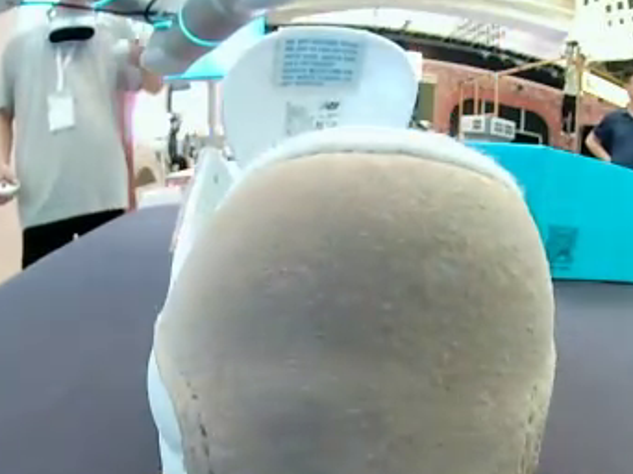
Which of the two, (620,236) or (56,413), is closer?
(56,413)

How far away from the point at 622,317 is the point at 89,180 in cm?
122.5

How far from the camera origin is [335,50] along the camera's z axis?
14.3 cm

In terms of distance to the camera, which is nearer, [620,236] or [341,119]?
[341,119]

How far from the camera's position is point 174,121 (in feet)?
14.53

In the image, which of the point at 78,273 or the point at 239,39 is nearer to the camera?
the point at 78,273

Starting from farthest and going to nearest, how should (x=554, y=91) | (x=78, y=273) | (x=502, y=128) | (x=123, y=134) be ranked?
1. (x=554, y=91)
2. (x=502, y=128)
3. (x=123, y=134)
4. (x=78, y=273)

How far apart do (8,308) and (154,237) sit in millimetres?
265

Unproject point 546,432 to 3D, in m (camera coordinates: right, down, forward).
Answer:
(0.112, 0.088, 0.146)

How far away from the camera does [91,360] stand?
0.716 ft

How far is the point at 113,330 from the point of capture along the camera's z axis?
26.0 cm

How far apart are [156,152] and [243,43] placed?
3.31 metres

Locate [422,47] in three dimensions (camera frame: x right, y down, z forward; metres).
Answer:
(1.670, -3.293, 5.877)

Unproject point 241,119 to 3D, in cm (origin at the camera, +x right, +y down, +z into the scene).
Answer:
(-3.0, -4.8, 15.0)

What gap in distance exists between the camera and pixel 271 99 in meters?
0.15

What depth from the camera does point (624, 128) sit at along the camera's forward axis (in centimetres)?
179.2

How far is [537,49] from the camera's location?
212.15 inches

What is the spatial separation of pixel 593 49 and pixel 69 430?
716.4 centimetres

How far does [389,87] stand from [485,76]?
677.0cm

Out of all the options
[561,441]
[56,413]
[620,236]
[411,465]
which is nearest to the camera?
[411,465]

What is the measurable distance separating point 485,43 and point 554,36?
1.24m

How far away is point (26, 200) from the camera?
907 millimetres

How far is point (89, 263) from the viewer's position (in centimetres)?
44.8
